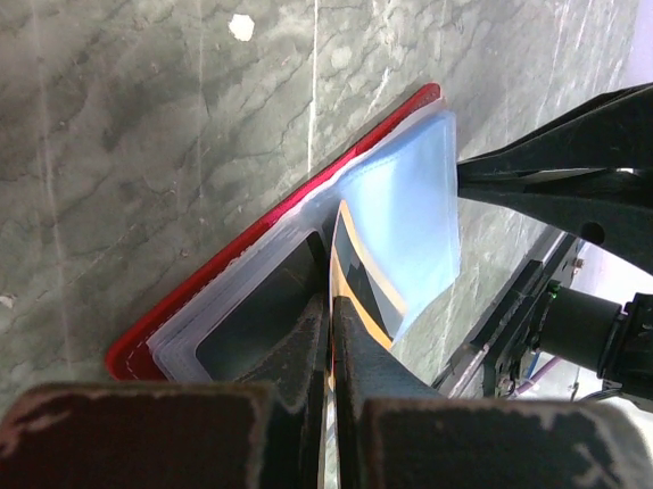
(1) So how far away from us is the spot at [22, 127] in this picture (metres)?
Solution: From the lens, the spot at [22, 127] is about 0.086 m away.
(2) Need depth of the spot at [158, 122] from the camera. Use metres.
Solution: From the viewpoint of this photo, the spot at [158, 122] is 0.106 m away.
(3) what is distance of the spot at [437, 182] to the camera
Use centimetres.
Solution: Seen from the camera, the spot at [437, 182] lies at a depth of 18.3 cm.
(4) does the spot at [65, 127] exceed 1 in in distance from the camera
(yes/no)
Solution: yes
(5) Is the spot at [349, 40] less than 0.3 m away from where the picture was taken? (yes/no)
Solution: yes
